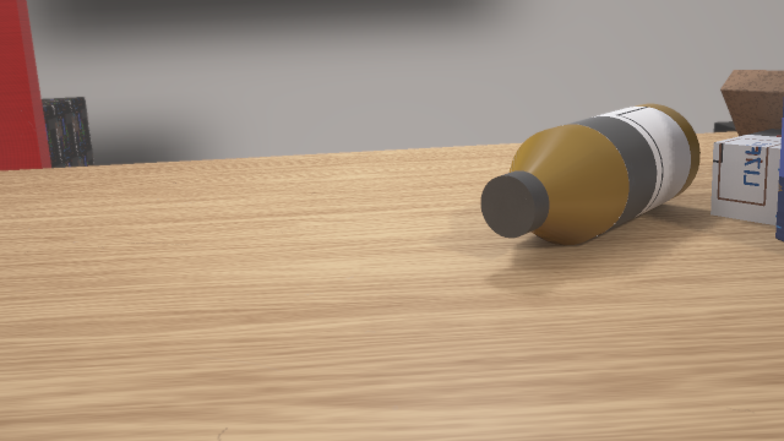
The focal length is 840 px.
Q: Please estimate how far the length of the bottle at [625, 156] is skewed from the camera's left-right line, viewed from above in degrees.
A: 50 deg
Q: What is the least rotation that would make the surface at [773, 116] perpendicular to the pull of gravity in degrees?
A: 53 deg
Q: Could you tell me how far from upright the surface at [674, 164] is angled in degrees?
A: 3 deg
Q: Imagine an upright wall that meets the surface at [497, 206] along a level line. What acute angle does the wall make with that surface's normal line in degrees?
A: 90 deg
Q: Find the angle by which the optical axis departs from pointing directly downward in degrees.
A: 76 deg
